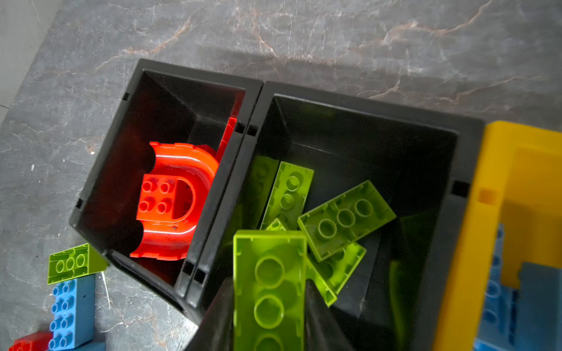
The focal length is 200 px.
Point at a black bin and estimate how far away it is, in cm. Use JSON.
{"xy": [410, 149], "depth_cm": 12.4}
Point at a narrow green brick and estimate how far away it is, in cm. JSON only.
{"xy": [358, 211], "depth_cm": 14.3}
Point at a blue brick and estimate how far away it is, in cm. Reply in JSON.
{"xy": [71, 327], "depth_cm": 20.8}
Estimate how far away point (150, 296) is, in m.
0.210
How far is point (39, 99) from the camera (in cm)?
34.7
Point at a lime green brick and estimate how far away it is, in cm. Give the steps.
Location: (77, 262)
Opposite edges: (71, 248), (78, 277)
Span in the image = sqrt((78 - 71)**2 + (277 - 248)**2) = 30 px
Physical span ~ 3.3 cm
Distance from the camera = focal length * physical span / span in the image = 200 * 3.3 / 30 = 22.0 cm
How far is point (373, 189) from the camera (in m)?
0.151
